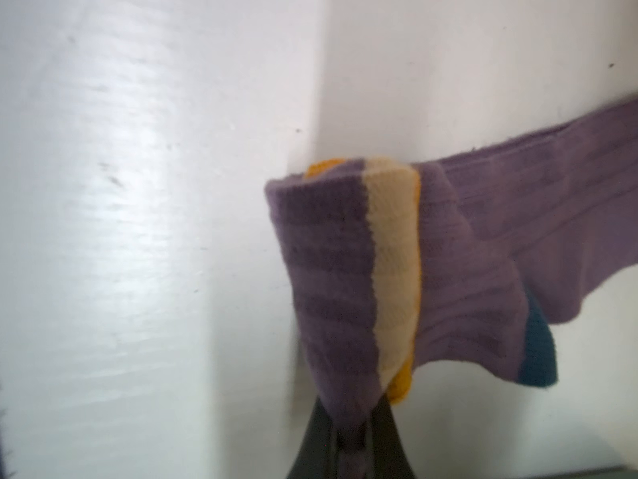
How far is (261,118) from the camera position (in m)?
0.082

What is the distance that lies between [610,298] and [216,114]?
0.237 meters

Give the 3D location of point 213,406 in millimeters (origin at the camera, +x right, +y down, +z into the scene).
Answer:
(-37, 56, 102)

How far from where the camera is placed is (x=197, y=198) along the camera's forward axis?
0.273 ft

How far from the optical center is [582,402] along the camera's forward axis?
0.175 m

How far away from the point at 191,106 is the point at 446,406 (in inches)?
6.46

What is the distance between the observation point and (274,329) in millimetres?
100

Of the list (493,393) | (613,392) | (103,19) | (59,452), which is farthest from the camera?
(613,392)

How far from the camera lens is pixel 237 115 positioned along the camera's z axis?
80mm

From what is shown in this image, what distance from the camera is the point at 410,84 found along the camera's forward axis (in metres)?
0.089

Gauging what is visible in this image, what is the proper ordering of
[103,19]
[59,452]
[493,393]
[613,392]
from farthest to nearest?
[613,392]
[493,393]
[59,452]
[103,19]

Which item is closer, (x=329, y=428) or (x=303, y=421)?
(x=329, y=428)

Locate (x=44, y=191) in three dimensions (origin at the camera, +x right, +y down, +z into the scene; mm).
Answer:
(-68, -12, 75)

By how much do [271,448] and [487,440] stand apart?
0.131m

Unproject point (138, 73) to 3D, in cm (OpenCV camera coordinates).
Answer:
(-4.5, -4.0, 7.3)

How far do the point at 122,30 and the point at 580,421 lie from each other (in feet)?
1.036

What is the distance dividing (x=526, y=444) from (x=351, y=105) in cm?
22.5

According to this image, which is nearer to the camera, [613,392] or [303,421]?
[303,421]

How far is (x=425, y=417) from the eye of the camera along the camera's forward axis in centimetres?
13.3

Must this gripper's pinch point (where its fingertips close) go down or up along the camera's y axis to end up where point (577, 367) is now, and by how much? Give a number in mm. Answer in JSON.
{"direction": "down", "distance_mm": 31}

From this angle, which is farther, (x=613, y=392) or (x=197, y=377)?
(x=613, y=392)

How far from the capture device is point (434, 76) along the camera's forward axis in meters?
0.090

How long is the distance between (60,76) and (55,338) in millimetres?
65

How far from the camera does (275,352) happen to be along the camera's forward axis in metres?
0.102

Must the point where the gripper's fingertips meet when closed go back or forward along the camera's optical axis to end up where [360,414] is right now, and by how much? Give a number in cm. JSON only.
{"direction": "back", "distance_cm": 2.3}

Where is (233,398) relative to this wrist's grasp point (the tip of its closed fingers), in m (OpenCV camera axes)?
(-0.039, 0.006, 0.008)

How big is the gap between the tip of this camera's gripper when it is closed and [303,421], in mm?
32
